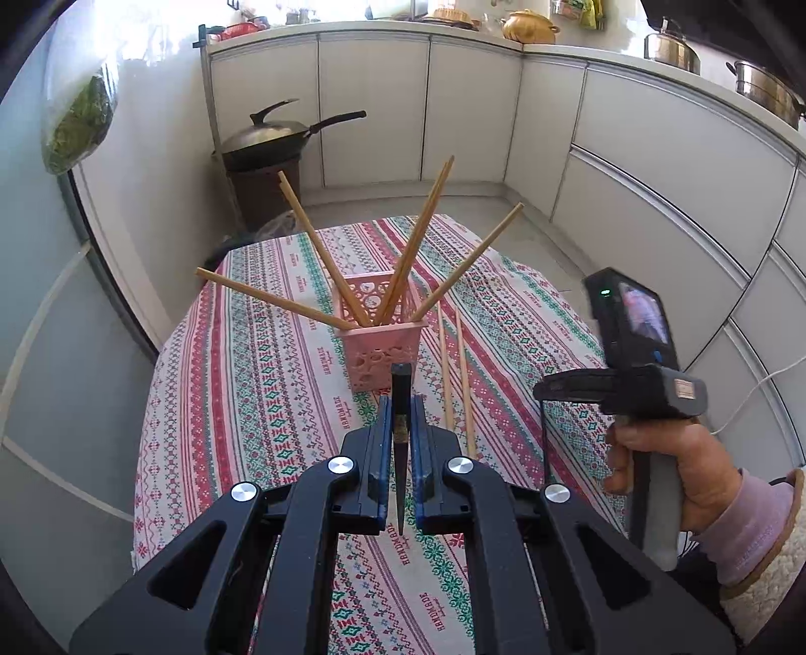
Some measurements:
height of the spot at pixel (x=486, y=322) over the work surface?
0.0 inches

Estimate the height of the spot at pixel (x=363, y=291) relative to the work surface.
3.2 inches

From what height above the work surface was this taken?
11.1 inches

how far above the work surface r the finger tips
6.4 inches

